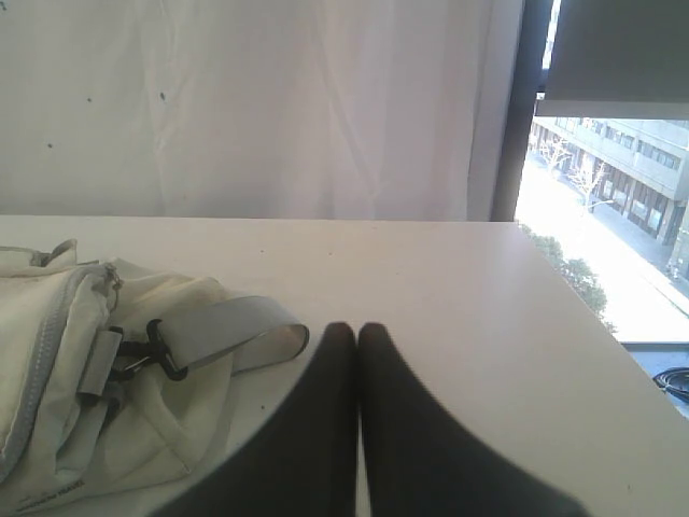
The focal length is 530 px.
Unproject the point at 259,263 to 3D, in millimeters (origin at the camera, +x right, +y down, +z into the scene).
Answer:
(-101, 34, 644)

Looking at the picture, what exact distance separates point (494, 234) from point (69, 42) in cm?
62.8

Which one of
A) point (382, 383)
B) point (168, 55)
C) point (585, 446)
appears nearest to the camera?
point (382, 383)

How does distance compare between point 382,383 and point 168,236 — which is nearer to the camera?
point 382,383

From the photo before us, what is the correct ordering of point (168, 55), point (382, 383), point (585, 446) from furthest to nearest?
point (168, 55), point (585, 446), point (382, 383)

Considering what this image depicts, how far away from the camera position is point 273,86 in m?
0.736

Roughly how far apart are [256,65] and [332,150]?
0.157 m

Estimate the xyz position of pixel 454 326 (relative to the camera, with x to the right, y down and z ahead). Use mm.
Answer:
(111, 91, 530)

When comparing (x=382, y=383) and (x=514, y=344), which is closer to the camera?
(x=382, y=383)

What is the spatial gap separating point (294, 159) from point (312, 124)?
0.059 meters

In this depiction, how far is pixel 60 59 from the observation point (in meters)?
0.698

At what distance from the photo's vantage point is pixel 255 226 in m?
0.755

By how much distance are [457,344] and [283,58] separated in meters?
0.448

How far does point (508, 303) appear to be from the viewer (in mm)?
580

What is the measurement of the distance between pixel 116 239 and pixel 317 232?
0.261 m

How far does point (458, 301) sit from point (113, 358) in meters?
0.365

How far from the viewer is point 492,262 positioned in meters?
0.681

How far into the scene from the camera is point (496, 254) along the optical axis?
704 millimetres

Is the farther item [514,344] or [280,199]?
[280,199]

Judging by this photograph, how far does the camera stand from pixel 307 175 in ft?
2.607

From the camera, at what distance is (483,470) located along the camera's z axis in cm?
6.5

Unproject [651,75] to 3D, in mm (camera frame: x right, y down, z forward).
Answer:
(543, -280, 943)

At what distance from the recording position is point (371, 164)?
800 millimetres
